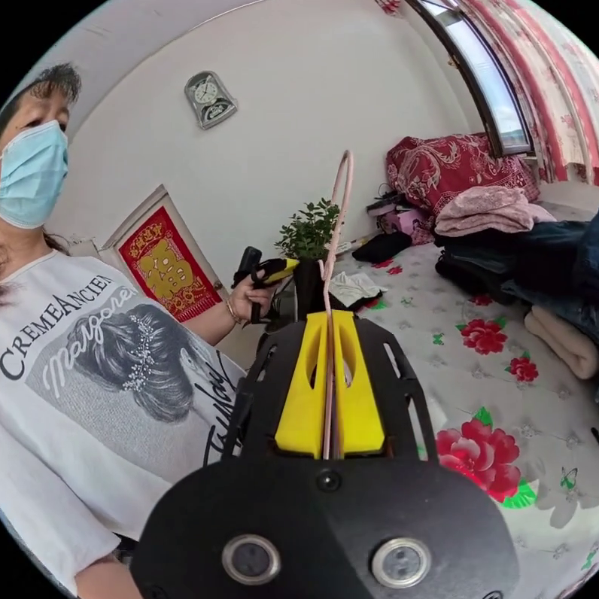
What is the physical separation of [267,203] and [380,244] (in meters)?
0.911

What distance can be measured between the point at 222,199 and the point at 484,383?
6.171ft

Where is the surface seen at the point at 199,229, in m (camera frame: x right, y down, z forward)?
(-0.833, -0.583, 1.627)

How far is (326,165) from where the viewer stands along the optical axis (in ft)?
4.765

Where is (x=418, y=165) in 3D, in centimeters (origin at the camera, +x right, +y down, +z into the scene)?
(72.6, -88.0, 106.9)

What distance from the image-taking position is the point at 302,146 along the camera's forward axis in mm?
1393

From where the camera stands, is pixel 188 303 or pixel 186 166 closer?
pixel 186 166

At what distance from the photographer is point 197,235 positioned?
1.646 metres

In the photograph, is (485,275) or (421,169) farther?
(421,169)

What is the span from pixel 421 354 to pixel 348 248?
3.876 feet

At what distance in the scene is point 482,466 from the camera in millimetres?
225

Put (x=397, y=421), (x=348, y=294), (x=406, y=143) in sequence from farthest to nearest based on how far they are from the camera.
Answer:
(x=406, y=143), (x=348, y=294), (x=397, y=421)

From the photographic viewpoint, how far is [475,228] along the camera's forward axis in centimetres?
49.2

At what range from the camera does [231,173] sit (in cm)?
146.5

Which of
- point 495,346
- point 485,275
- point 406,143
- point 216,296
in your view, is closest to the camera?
point 495,346

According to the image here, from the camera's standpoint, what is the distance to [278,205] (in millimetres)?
1570

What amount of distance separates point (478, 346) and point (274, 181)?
1.633 metres

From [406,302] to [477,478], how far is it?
0.681 m

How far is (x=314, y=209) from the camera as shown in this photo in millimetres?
1227

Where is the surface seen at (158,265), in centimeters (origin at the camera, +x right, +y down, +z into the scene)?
(-143.1, -36.6, 189.1)

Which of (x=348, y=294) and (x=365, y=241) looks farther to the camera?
(x=365, y=241)

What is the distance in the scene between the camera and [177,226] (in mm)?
1735

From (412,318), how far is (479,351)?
28.3 centimetres
